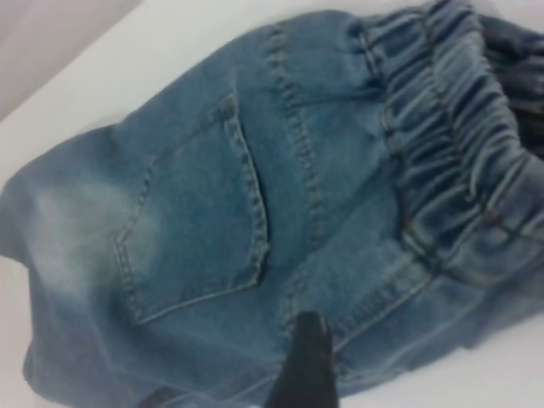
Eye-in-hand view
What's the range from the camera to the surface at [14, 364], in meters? About 0.598 m
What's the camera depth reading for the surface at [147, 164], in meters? About 0.385 m
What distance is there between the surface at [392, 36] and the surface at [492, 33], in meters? About 0.040 m
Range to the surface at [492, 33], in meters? About 0.211 m
